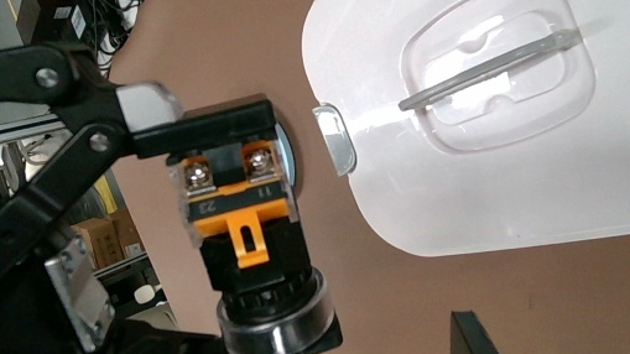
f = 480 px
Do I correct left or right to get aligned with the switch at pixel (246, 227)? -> left
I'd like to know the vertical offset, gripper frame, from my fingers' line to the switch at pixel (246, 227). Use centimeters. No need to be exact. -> up 3 cm
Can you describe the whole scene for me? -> A shiny white lid-like object with a grey handle sits on a brown surface, at the upper right. On the left, a black mechanical arm or linkage is in front of the camera, along with a black and orange part that has screws and a round metal ring. Beyond the edge of the surface there are cables, cardboard boxes and other clutter.
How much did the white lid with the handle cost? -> The photo can't show what the lid cost, so I can't tell.
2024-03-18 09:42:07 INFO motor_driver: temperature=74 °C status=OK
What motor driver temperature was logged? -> The logged motor driver temperature was 74 °C.
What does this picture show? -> It shows a black mechanical device with an orange part over a brown surface, next to a glossy white lid-like object with a grey handle.
